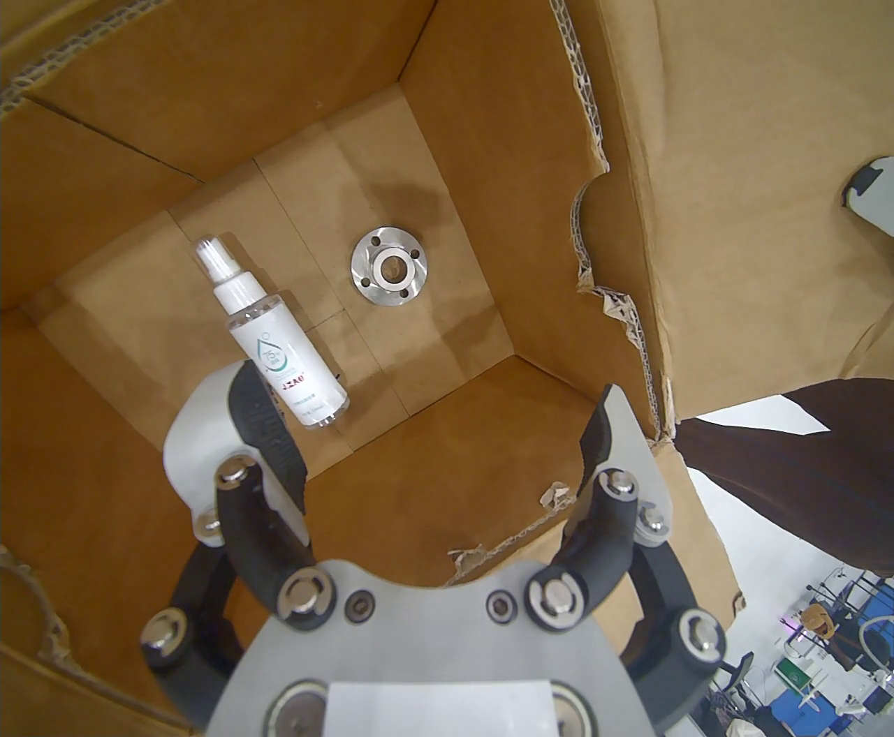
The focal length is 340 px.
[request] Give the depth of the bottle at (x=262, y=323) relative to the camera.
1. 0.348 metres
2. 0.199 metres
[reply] 2.
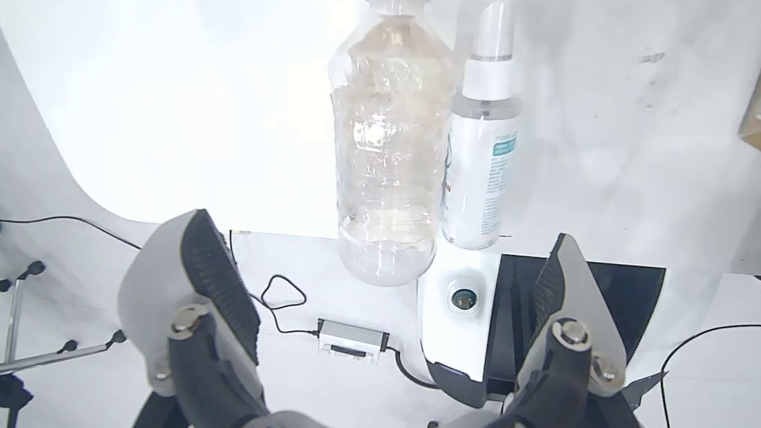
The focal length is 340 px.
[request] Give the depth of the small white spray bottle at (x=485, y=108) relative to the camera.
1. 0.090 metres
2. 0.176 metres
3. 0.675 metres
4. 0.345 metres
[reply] 2.
